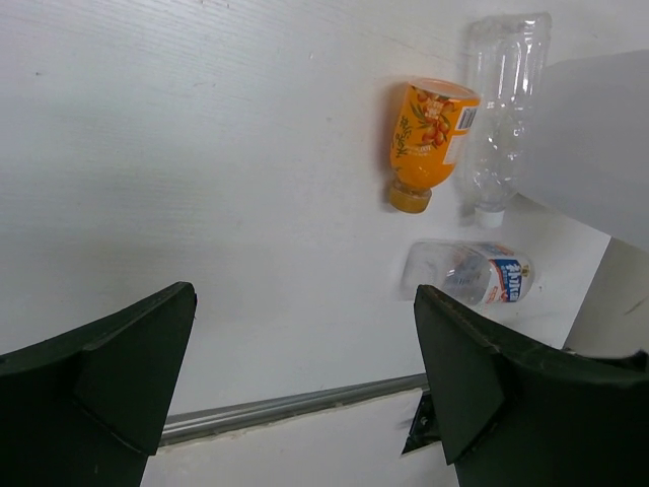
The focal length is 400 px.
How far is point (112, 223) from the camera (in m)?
0.300
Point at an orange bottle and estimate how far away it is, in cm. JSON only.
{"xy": [438, 111], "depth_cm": 32.0}
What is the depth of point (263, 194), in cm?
34.7
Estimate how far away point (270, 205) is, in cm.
35.5
